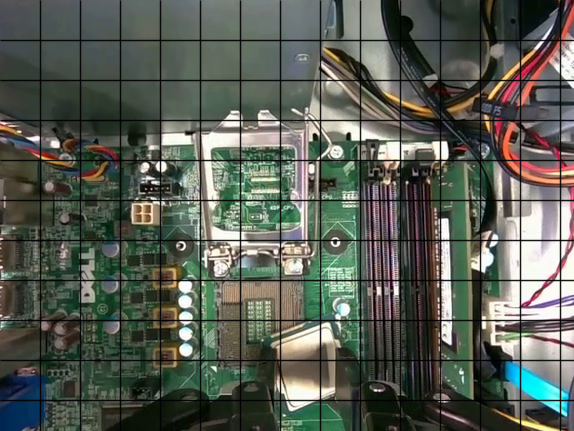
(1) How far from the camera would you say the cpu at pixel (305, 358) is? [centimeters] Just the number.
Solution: 16.4
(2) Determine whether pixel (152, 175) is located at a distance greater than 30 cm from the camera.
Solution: No.
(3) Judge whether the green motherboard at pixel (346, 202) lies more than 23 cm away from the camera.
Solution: No.
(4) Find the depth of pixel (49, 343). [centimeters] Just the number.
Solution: 17.0
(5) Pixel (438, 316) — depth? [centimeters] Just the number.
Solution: 16.1
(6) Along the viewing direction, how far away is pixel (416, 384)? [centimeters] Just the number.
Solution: 16.7
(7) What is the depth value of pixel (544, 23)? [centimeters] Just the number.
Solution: 16.6
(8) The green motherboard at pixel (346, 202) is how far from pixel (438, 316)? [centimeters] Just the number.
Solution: 6.8
